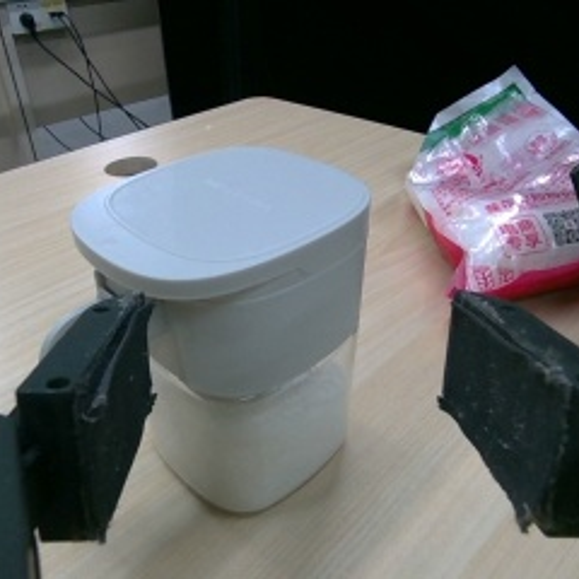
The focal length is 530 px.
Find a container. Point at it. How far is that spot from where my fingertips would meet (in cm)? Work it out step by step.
Where the fingertips would meet: at (302, 324), depth ≈ 11.4 cm
Container: at (227, 235), depth ≈ 14.7 cm
Ahead = object depth - fingertip depth = 14.7 - 11.4 = 3.3 cm
Right of the fingertips ≈ -1.8 cm
Down from the fingertips ≈ -2.3 cm
Total distance = √(ahead² + right² + down²) = √(3.3² + (-1.8)² + (-2.3)²) = 4.4 cm
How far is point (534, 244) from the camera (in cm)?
27.9
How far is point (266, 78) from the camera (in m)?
1.360
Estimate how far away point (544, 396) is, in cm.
7.3
